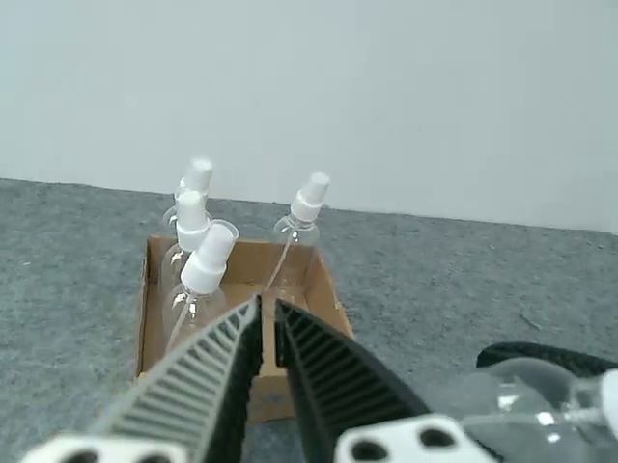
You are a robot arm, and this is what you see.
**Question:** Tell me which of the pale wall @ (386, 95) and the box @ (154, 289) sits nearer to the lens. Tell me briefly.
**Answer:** It looks like the box is nearer.

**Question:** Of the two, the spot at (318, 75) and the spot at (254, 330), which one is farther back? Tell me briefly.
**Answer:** The spot at (318, 75) is the more distant one.

